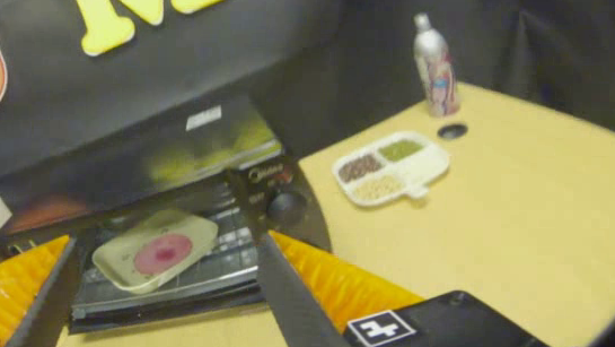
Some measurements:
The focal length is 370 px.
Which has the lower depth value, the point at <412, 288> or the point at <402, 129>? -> point at <412, 288>
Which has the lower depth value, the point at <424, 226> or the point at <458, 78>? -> point at <424, 226>
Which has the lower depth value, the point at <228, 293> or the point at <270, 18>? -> point at <228, 293>
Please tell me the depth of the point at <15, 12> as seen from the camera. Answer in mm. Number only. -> 461
